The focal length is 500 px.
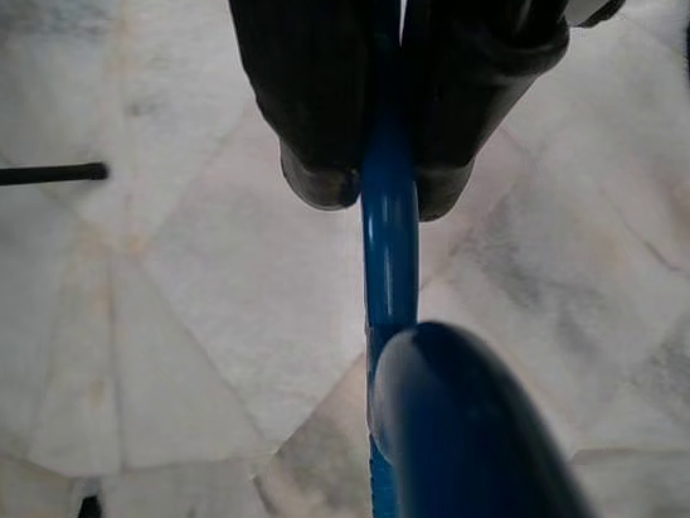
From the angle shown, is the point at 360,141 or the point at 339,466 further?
the point at 339,466

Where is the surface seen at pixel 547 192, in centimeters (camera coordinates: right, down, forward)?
(24.5, -8.1, 59.7)

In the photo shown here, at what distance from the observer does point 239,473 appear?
0.722m

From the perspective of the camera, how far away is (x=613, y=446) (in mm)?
638

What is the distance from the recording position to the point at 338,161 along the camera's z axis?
0.243 ft

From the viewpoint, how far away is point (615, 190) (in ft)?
1.929

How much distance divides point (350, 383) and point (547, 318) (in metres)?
0.267

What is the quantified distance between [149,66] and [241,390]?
17.42 inches

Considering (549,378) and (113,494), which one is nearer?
(549,378)

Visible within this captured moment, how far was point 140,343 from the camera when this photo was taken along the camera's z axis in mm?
714

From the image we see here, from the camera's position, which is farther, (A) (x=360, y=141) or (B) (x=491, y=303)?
(B) (x=491, y=303)

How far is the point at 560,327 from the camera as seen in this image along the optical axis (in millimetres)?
621

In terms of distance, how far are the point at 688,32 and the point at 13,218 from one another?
901 mm

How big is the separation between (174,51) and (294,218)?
0.260m

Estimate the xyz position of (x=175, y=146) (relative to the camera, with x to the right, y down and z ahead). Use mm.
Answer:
(-218, -146, 657)

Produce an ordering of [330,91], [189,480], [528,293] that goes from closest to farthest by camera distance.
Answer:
[330,91] → [528,293] → [189,480]

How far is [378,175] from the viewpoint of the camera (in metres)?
0.073

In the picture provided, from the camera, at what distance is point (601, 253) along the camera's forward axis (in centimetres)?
60.2

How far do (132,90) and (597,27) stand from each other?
574mm

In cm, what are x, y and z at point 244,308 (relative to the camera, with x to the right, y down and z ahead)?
(-13.2, 6.5, 67.7)

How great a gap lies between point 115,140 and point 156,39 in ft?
0.462

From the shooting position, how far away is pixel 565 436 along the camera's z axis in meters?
0.644

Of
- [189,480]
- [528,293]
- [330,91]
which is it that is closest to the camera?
[330,91]
